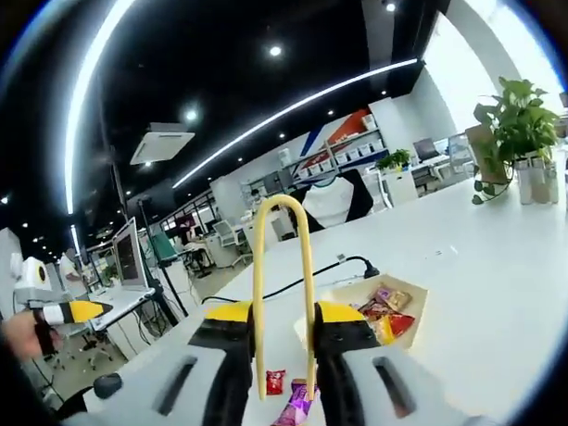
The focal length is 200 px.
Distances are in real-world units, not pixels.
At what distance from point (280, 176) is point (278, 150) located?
68.55 inches

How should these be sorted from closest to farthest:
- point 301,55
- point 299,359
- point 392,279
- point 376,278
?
point 299,359, point 392,279, point 376,278, point 301,55

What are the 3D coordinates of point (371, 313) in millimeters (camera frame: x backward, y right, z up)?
(-256, 137, -158)

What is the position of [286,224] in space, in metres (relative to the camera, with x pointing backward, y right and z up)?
(-4.116, 0.058, -0.244)

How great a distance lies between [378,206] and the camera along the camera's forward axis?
7.028 feet

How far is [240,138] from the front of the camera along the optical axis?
3.820 m

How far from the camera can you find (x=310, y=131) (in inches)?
197.59

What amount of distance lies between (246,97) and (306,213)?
276.2cm

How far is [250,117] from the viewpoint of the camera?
357.6cm

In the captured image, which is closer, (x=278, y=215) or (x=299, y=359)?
(x=299, y=359)

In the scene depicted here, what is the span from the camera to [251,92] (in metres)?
2.777

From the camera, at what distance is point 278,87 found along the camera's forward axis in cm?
287.9

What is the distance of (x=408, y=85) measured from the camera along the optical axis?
3.245m

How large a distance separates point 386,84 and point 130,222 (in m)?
5.163

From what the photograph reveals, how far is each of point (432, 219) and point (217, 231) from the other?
372.7 centimetres

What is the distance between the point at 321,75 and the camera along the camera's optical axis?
9.182 ft

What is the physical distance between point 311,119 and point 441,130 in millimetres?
3224

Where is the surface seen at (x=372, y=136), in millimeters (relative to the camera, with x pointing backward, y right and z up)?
(-4151, 2164, 1868)

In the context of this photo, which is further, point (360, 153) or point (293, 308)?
point (360, 153)

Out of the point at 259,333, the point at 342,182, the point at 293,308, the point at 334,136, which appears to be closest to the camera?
the point at 259,333

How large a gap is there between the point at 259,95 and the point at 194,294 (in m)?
3.191

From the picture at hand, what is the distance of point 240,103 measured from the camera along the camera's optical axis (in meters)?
2.982

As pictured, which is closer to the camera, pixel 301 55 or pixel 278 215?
pixel 301 55
